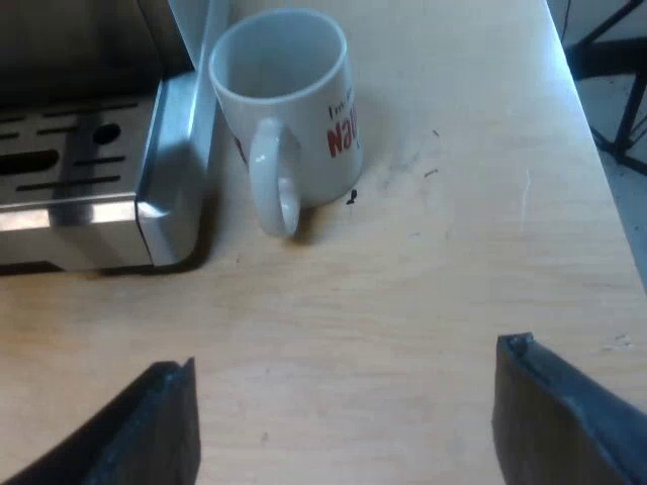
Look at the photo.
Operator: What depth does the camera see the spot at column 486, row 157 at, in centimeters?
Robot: Approximately 41.9 centimeters.
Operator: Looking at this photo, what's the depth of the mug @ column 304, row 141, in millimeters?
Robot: It's 362 millimeters away.
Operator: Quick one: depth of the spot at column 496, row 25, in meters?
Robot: I'd say 0.491 meters.
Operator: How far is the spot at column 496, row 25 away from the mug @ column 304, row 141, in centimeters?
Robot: My estimate is 22.6 centimeters.
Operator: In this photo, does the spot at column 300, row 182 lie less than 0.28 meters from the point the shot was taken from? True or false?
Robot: false
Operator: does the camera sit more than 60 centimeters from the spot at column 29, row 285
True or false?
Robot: false
